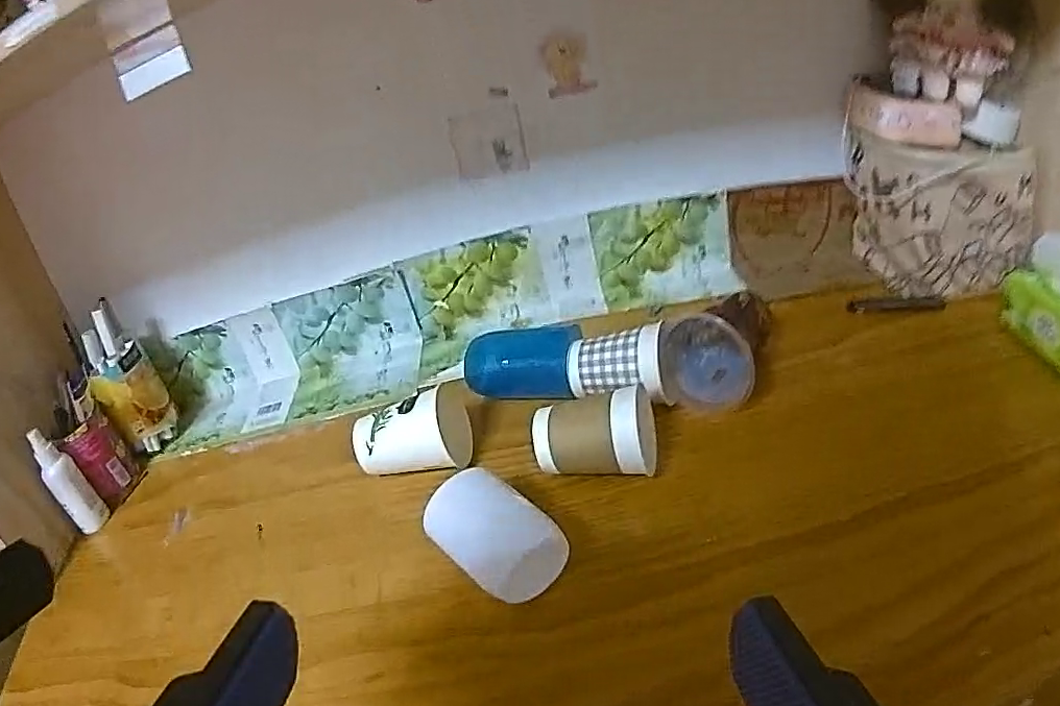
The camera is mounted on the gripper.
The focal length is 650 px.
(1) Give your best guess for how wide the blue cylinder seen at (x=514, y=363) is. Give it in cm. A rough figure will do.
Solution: 6 centimeters
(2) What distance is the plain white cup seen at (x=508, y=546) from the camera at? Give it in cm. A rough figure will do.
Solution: 40 centimeters
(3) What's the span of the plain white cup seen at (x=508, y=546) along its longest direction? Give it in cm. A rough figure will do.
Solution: 10 centimeters
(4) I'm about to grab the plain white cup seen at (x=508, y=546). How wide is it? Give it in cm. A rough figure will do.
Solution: 6 centimeters
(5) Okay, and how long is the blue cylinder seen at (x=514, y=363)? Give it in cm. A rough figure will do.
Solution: 10 centimeters
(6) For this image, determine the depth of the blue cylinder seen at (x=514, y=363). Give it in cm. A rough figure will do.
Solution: 57 centimeters
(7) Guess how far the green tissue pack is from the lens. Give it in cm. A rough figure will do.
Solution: 45 centimeters
